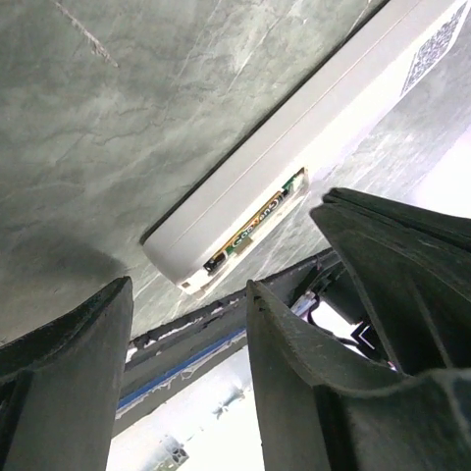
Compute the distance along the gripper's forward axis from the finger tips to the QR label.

75 millimeters

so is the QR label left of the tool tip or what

No

